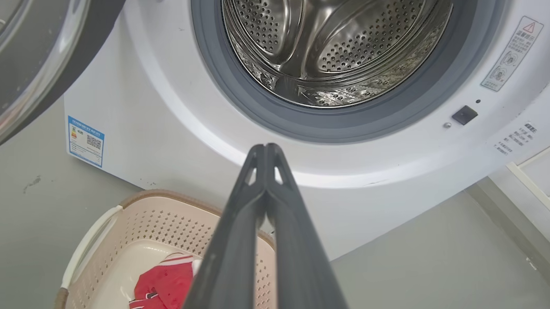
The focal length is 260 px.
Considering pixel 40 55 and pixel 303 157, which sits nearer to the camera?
pixel 40 55

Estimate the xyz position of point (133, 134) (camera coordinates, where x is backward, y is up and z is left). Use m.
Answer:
(-0.428, 0.034, 0.242)

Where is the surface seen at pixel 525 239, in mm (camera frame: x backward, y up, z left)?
(-1383, -460, -1354)

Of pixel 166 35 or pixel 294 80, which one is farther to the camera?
pixel 294 80

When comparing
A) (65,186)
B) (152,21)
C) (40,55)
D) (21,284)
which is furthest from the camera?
(65,186)

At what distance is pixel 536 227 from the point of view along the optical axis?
1515mm

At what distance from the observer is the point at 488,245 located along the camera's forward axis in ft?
3.841

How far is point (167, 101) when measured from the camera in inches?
14.71

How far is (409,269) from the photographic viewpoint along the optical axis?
2.732 feet

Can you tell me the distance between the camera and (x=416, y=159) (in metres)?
0.387

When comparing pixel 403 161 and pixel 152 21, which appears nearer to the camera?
pixel 152 21

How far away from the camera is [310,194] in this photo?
1.493ft

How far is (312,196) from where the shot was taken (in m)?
0.456

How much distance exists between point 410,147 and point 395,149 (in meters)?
0.021

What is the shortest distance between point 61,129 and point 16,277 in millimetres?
296

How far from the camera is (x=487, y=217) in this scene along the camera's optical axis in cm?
134.2

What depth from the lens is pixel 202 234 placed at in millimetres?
494

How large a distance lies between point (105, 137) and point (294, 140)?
0.334m

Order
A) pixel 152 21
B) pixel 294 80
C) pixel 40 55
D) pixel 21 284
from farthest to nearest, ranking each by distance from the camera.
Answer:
1. pixel 294 80
2. pixel 21 284
3. pixel 152 21
4. pixel 40 55

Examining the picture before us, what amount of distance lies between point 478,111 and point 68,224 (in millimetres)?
671

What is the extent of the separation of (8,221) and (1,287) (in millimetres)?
107

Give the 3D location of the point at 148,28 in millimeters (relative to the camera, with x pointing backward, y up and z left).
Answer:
(-320, 165, 168)

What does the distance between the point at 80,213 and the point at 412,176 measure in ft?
1.911
